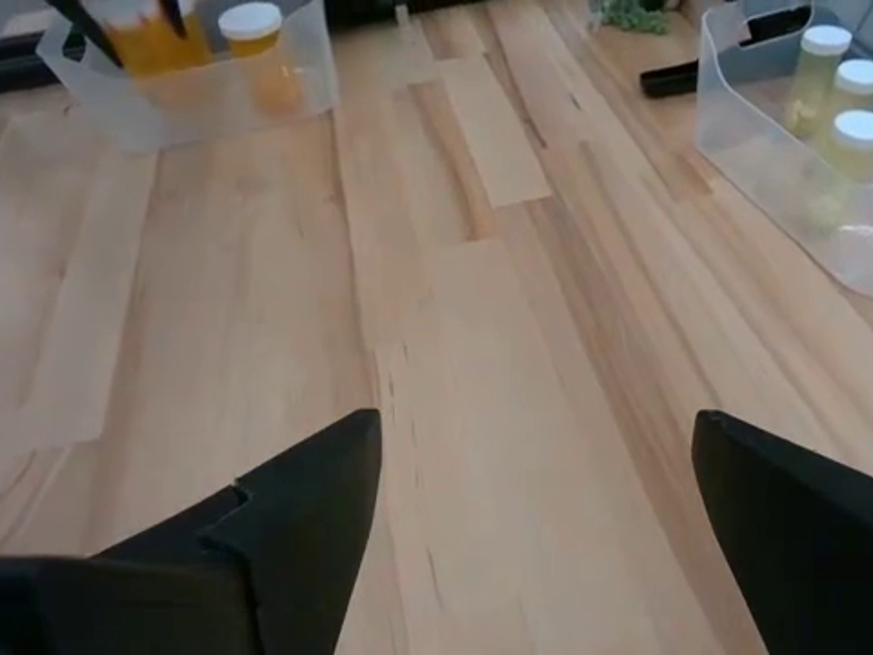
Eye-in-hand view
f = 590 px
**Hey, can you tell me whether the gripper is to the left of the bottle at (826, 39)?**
Yes

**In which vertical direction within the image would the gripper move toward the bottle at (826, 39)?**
up

